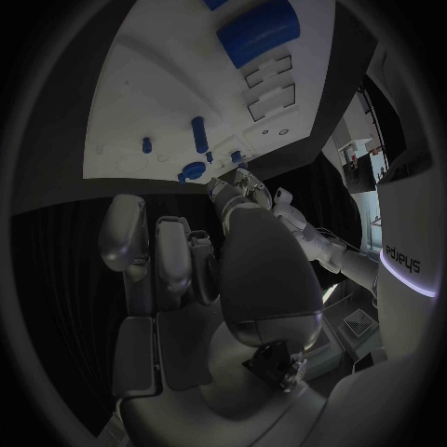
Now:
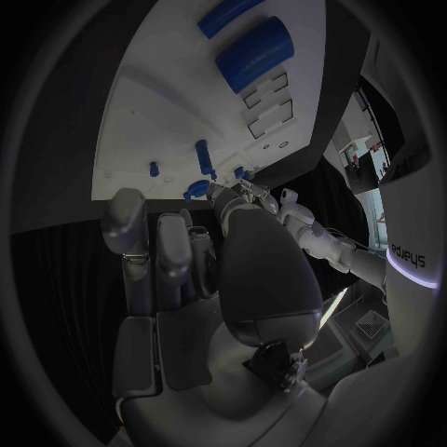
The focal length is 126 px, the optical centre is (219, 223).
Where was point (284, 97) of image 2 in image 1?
[287, 80]
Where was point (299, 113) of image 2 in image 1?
[301, 100]
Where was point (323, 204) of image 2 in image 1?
[319, 199]
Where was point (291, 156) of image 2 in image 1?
[290, 146]
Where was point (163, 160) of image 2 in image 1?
[157, 136]
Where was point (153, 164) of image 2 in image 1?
[146, 140]
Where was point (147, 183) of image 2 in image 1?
[140, 162]
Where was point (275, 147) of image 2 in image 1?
[274, 134]
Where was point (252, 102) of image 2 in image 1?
[254, 82]
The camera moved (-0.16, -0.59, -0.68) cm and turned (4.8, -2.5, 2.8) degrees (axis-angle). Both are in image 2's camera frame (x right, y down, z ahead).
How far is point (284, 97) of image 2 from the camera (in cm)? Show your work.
In image 1: (287, 80)
Lens distortion: too large to triangulate
Depth ≈ 11.1 cm
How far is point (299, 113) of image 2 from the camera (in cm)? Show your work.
In image 1: (301, 100)
Lens distortion: too large to triangulate
Depth ≈ 16.3 cm
